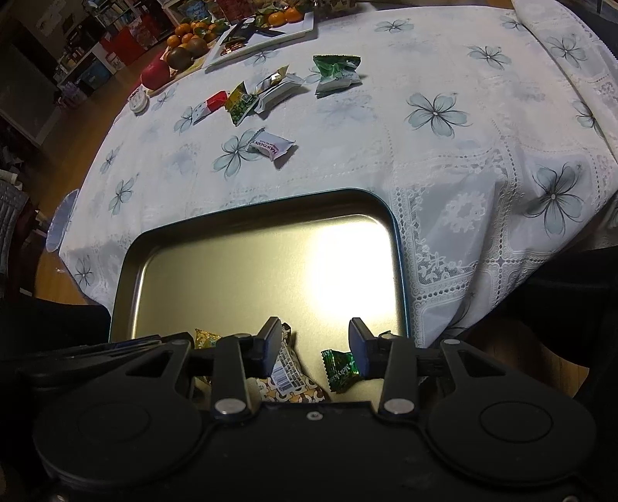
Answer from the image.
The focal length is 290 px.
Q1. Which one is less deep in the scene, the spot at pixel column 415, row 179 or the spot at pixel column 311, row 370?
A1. The spot at pixel column 311, row 370.

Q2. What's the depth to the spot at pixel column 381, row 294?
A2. 224 millimeters.

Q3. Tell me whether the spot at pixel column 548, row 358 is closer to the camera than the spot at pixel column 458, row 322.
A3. No.

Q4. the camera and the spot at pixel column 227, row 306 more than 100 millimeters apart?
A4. Yes.

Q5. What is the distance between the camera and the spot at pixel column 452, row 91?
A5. 288 millimeters.

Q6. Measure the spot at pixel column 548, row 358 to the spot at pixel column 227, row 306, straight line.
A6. 551 millimeters.

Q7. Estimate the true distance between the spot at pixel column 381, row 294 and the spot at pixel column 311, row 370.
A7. 83 millimeters.

